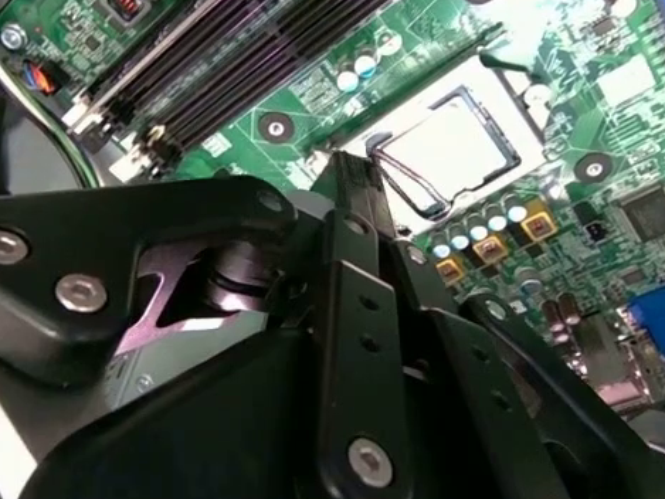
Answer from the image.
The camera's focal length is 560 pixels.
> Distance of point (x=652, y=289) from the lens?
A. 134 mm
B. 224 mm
B. 224 mm
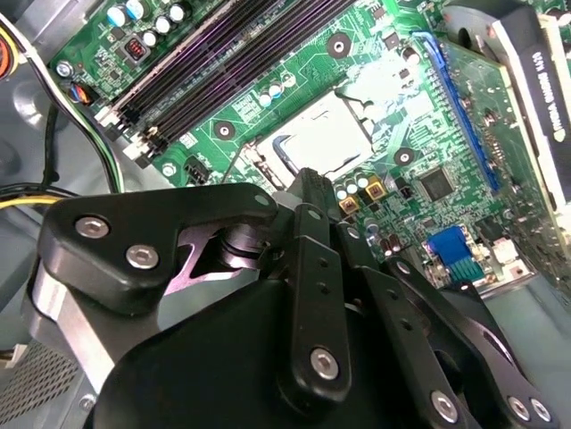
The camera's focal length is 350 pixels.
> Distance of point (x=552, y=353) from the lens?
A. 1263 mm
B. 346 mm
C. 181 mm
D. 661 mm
C. 181 mm
